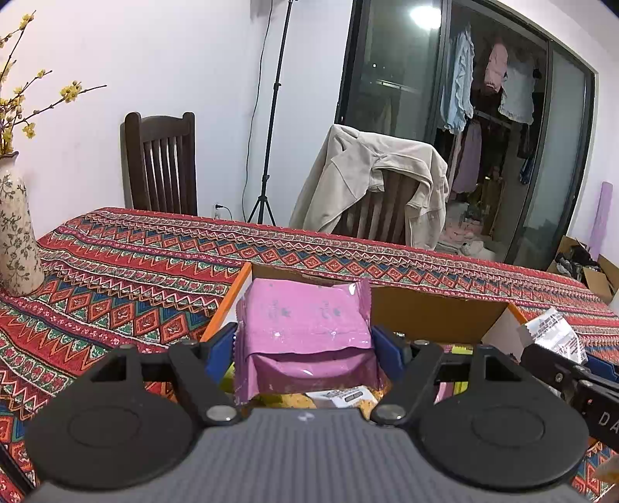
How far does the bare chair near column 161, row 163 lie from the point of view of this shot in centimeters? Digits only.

77.9

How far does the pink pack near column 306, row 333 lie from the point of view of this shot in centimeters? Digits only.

13.1

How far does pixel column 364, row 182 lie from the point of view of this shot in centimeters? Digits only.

104.1

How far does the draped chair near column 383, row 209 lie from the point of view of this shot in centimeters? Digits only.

111.2

